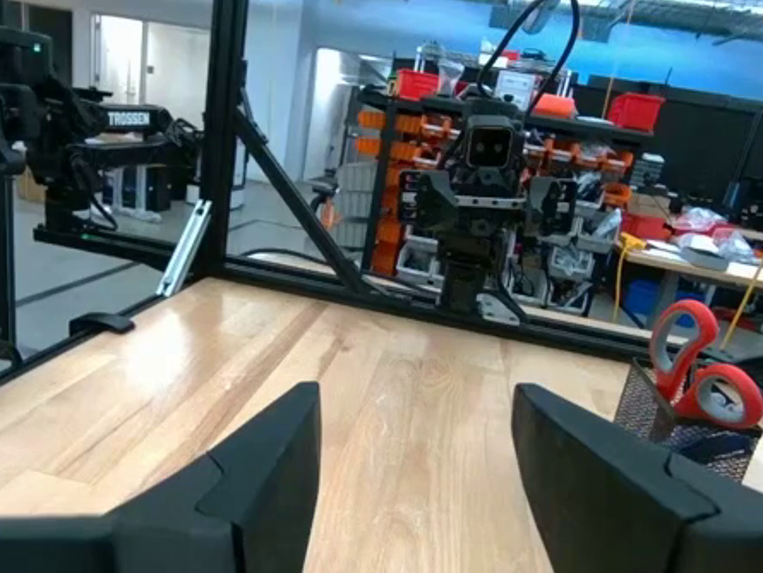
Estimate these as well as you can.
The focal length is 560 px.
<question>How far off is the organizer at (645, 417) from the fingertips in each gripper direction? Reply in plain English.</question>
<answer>You'd move 7.6 in to the right, 6.1 in down and 9.7 in forward.</answer>
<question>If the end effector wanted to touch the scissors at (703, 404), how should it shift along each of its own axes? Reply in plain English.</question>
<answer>The move is 7.8 in to the right, 4.6 in down and 7.8 in forward.</answer>
